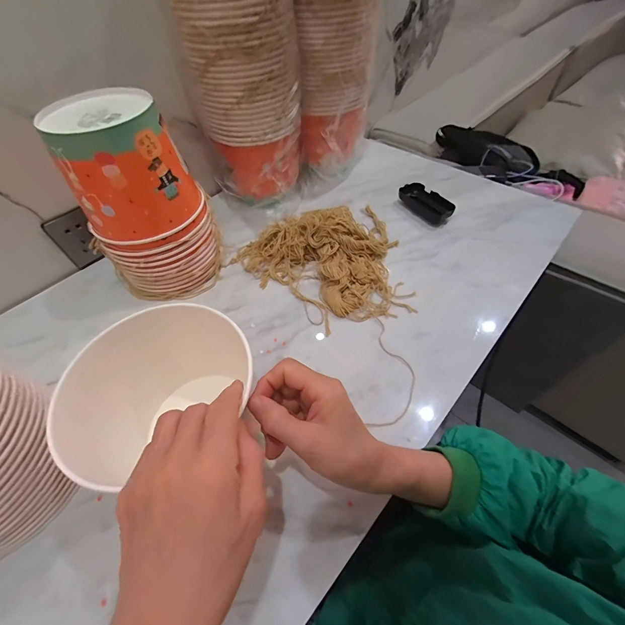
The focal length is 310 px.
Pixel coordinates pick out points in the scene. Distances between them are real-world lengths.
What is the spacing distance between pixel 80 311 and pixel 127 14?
45.3 centimetres

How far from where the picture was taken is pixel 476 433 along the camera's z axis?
1.070ft

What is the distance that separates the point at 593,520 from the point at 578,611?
0.271 feet

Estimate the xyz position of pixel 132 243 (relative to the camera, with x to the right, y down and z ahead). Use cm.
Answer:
(-24.6, -9.4, 42.3)

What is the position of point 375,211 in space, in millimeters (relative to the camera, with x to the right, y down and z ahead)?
(120, -192, 593)

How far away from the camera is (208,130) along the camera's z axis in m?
0.520

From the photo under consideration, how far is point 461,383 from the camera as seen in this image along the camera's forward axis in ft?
1.254

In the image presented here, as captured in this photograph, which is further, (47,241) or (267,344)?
(47,241)

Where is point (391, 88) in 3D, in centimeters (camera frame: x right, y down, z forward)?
(24.2, -68.3, 94.8)

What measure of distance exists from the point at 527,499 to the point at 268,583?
25.6 cm

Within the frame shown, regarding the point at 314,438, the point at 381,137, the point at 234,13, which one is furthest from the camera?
the point at 381,137

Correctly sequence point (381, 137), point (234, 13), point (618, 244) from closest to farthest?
point (234, 13) → point (618, 244) → point (381, 137)

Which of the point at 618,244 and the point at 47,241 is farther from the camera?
the point at 618,244

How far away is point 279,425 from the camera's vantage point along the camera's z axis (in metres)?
0.247

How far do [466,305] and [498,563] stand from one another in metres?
0.301

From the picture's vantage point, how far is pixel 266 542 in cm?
30.0

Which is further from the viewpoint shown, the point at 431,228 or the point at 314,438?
the point at 431,228

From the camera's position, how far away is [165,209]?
0.412 m

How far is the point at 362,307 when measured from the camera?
454 millimetres

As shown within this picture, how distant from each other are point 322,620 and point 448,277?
0.485m

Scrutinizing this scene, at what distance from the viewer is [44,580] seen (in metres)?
0.295

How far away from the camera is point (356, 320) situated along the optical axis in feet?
1.477

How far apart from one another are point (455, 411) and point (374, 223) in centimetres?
68.8
